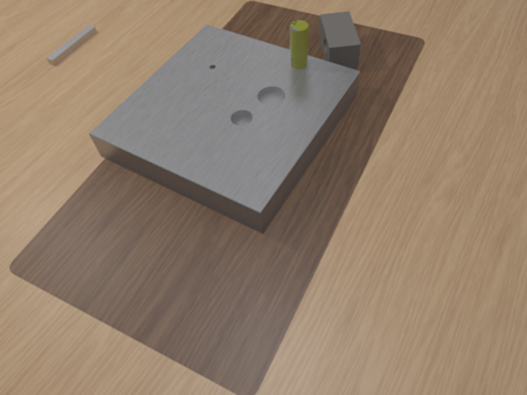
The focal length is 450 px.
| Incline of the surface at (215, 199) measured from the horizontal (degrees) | 90 |
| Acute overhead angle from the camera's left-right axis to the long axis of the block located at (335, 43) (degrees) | 85 |
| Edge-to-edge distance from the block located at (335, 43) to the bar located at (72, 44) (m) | 0.283 |
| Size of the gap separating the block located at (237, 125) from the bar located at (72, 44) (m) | 0.152 |
